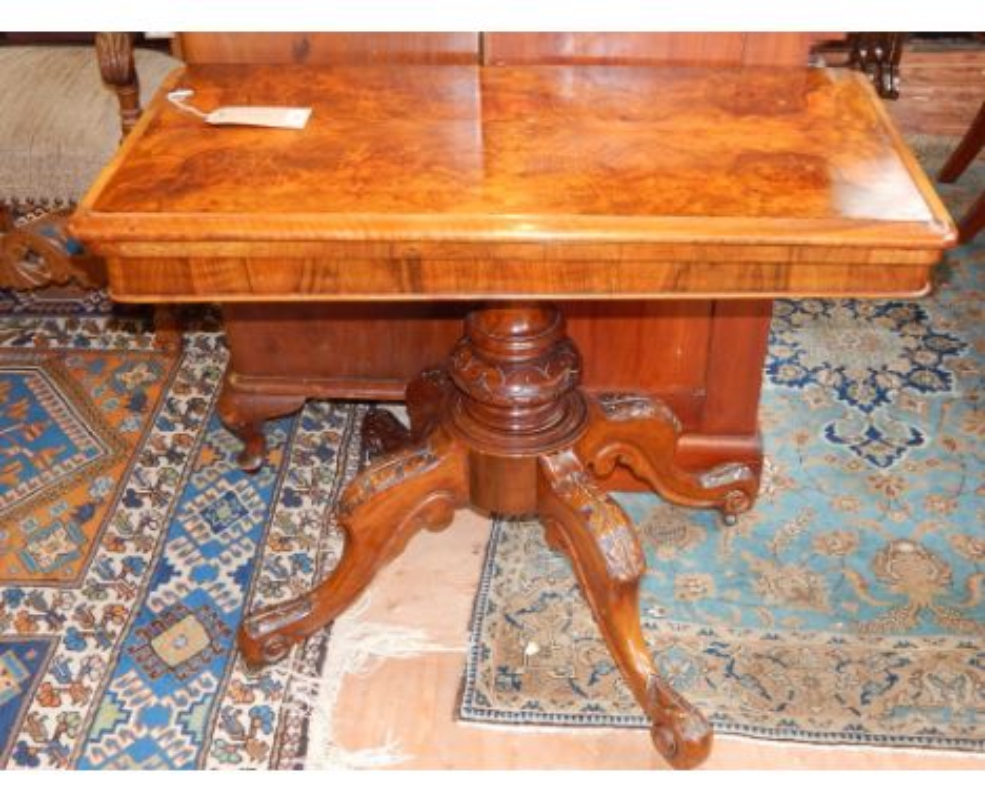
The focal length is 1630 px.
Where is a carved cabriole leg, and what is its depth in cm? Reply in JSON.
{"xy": [617, 598], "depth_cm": 191.6}
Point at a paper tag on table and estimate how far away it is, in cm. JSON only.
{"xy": [259, 116], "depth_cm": 172.4}
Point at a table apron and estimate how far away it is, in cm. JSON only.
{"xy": [493, 278], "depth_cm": 157.1}
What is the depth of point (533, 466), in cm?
193.7
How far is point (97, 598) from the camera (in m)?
2.177
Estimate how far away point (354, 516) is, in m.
1.968
